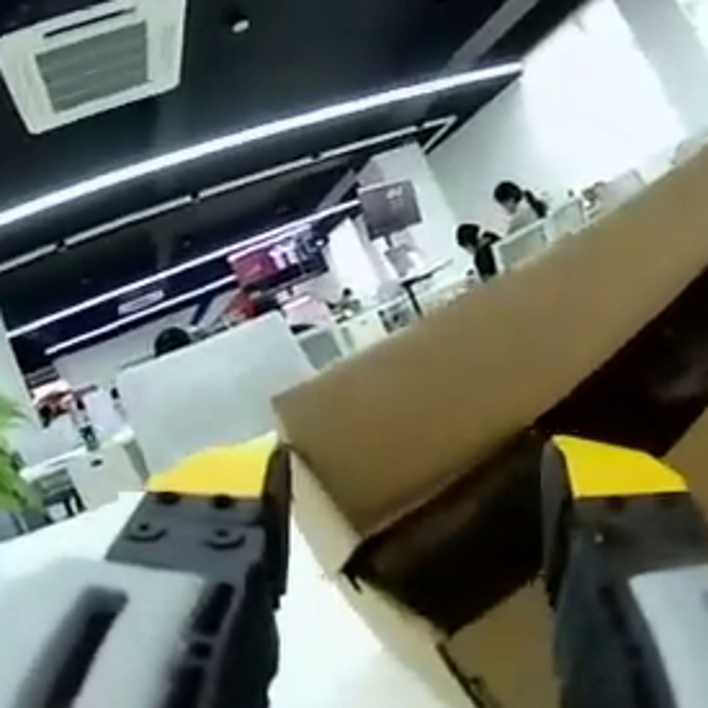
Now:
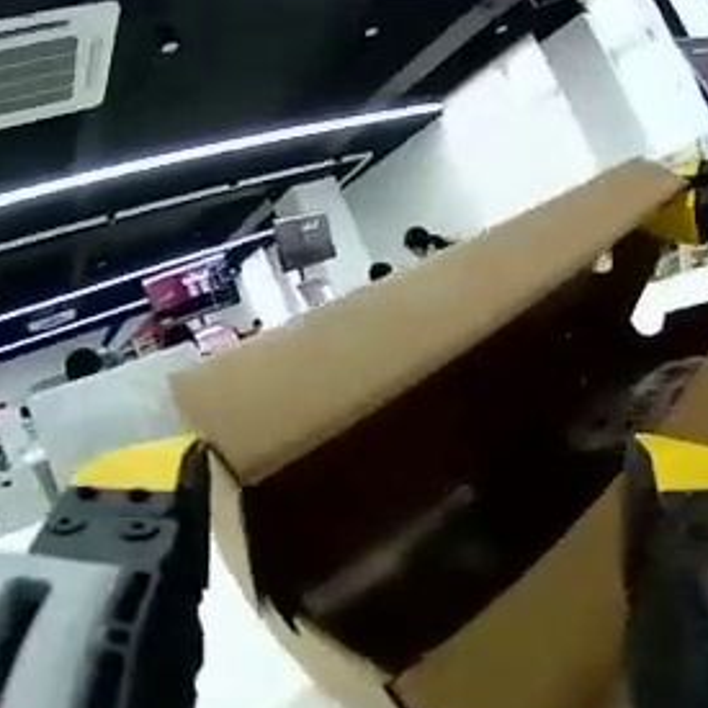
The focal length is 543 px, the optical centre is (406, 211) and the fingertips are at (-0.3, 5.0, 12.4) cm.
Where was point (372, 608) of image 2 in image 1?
[441, 562]
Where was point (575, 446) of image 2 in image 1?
[656, 395]
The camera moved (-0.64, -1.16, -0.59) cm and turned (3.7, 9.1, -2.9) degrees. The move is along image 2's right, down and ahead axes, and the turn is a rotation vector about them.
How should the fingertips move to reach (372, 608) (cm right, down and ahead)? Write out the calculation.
Match in image 1: (441, 562)
Lens distortion: too large to triangulate
Depth ≈ 19.5 cm
Right of the camera ≈ -1.5 cm
Down from the camera ≈ 17.8 cm
From the fingertips = (right, down, depth) - fingertips = (-1.5, 17.8, 19.5) - (-0.3, 5.0, 12.4) = (-1.2, 12.8, 7.1) cm
Between the fingers? no
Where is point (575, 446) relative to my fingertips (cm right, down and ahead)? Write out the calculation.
Match in image 1: (656, 395)
Lens distortion: too large to triangulate
Depth ≈ 27.7 cm
Right of the camera ≈ 9.6 cm
Down from the camera ≈ 13.3 cm
From the fingertips = (right, down, depth) - fingertips = (9.6, 13.3, 27.7) - (-0.3, 5.0, 12.4) = (9.9, 8.3, 15.3) cm
Between the fingers? no
